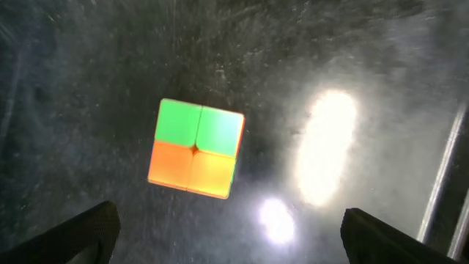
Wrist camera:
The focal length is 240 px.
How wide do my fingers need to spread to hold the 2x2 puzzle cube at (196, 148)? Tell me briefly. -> Width-wise, the 2x2 puzzle cube at (196, 148) comes in at 5.2 cm.
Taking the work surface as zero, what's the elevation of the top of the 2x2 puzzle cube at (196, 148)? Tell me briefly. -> The top of the 2x2 puzzle cube at (196, 148) is 5.2 cm above the work surface.
